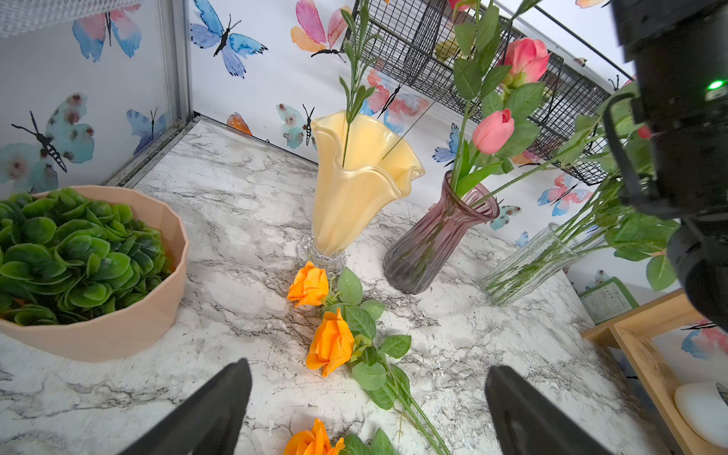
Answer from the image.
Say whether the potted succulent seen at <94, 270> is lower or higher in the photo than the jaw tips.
Higher.
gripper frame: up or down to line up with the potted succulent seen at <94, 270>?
down
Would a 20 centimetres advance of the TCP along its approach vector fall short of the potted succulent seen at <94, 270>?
No.
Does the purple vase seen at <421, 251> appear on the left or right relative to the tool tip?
right
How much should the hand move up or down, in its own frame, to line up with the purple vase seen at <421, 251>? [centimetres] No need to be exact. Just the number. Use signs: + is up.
-13
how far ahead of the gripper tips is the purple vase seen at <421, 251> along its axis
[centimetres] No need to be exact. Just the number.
31
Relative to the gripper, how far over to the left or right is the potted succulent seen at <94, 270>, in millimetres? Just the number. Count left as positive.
+221
